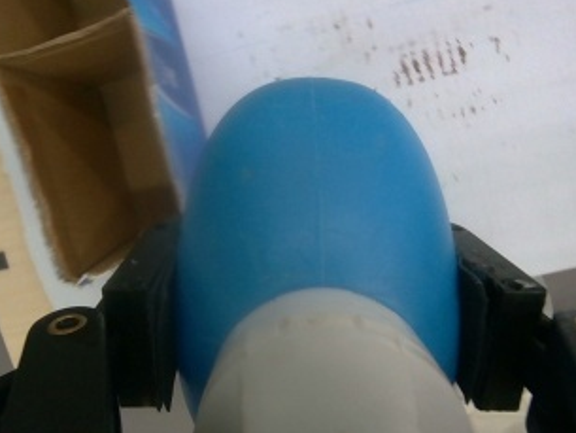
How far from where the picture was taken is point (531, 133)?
0.42 meters

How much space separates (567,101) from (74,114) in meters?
0.46

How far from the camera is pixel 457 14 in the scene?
403mm

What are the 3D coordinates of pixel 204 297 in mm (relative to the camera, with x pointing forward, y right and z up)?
(76, -16, -15)

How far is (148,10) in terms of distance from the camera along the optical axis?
0.907 ft

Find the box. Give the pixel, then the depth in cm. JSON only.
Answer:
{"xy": [76, 131], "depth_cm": 33.4}

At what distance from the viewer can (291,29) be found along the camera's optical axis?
402 mm

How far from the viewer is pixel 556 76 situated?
0.41 m

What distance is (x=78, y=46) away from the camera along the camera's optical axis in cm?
26.0

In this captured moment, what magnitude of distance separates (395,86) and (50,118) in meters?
0.31

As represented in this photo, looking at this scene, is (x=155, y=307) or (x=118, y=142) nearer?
(x=155, y=307)

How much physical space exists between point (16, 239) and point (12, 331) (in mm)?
113

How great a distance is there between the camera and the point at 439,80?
412 mm

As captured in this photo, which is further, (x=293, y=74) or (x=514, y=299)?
(x=293, y=74)

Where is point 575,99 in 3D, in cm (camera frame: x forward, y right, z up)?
(41.7, 28.0, 11.5)

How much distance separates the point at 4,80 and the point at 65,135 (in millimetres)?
68

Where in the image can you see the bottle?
[316, 224]

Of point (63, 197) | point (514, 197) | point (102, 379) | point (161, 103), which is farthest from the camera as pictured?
point (514, 197)

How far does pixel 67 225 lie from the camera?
289 millimetres
